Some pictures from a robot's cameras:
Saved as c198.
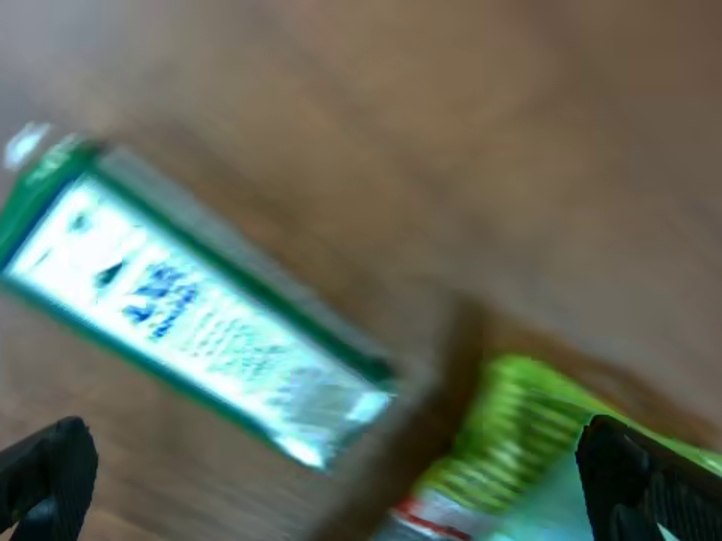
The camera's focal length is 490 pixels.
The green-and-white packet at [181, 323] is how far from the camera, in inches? Approximately 4.3 inches.
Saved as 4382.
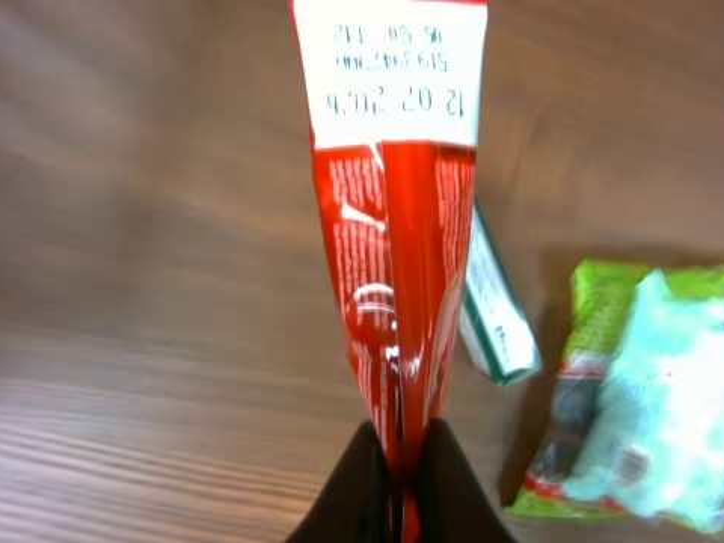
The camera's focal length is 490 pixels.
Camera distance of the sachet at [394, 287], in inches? Approximately 3.3 inches.
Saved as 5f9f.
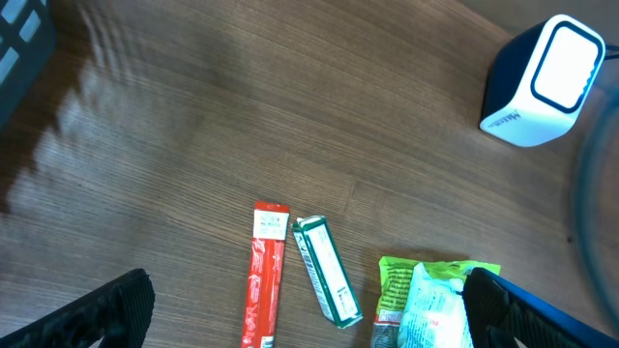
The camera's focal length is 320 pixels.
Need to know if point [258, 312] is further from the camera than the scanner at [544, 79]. No.
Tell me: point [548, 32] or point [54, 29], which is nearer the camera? Point [54, 29].
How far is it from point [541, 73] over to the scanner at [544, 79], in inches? Approximately 0.3 inches.
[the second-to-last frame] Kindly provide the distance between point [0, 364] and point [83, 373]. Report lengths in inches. Approximately 1.4 inches.
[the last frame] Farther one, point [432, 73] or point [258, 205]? Point [432, 73].
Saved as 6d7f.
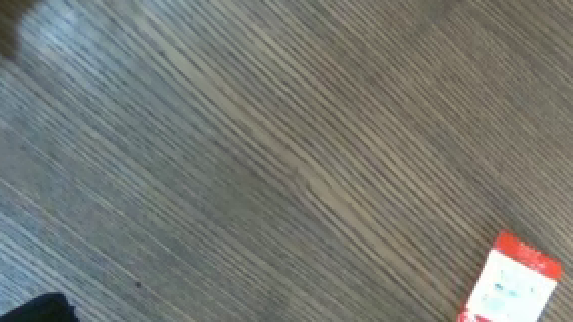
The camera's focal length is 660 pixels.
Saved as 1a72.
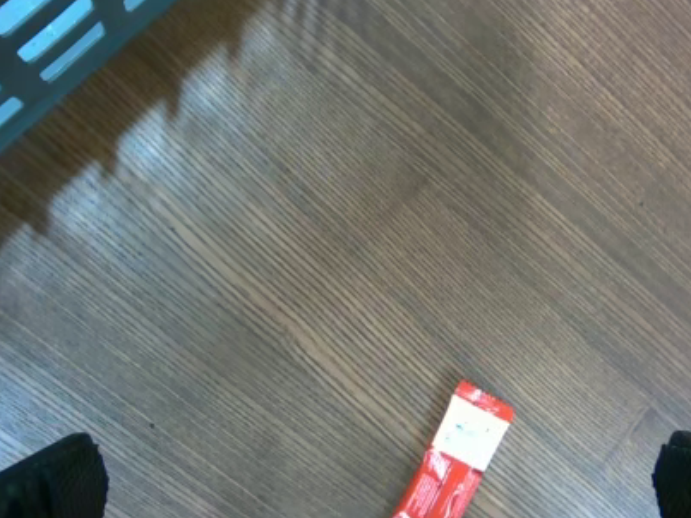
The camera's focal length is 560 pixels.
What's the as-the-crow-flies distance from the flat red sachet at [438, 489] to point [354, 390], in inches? Approximately 2.3 inches.
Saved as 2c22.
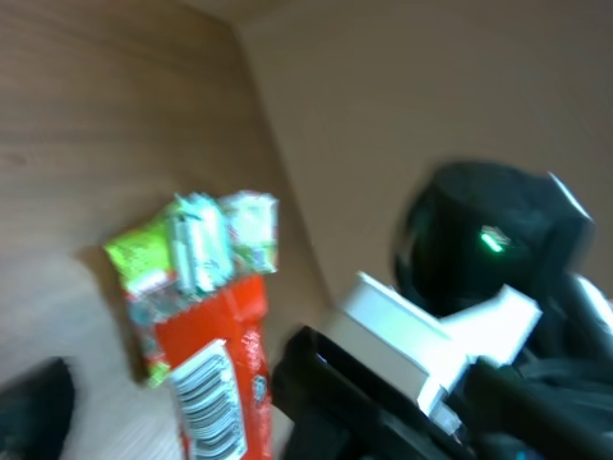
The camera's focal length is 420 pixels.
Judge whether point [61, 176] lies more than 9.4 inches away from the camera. Yes.
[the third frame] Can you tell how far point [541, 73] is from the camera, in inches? Approximately 13.0 inches.
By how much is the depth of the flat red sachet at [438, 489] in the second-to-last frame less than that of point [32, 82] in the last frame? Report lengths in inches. 5.2 inches.
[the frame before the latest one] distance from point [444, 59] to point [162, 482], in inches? Approximately 9.1 inches.
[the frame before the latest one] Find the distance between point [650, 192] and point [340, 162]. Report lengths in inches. Approximately 6.5 inches.
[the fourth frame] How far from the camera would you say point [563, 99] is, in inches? Approximately 9.9 inches.
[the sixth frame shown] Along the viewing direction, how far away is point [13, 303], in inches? Approximately 12.2 inches.
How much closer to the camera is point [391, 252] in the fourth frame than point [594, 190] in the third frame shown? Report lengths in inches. 7.1 inches.
